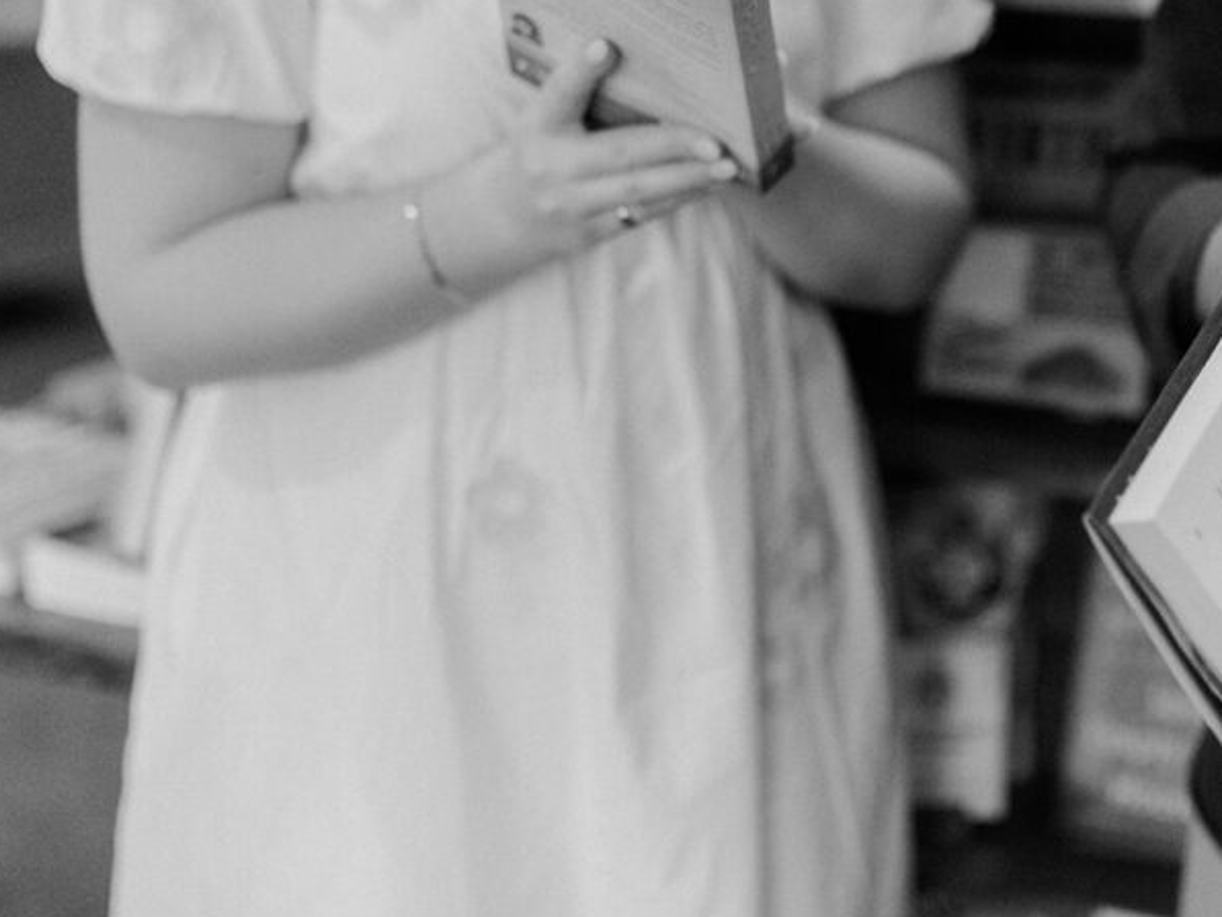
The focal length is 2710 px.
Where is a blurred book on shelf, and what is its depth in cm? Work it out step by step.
Position in the image: (964, 634)
Endpoints: (960, 481), (964, 815)
Apparent span = √((964 - 960)² + (815 - 481)²) = 334 px
Actual span ≈ 20.0 cm
Distance = focal length · actual span / apparent span = 2710 · 20.0 / 334 = 162.3 cm
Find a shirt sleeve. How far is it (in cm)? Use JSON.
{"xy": [1204, 62], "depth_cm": 128.6}
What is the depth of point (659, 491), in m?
1.294
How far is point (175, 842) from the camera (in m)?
1.328
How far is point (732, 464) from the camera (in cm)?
130.0
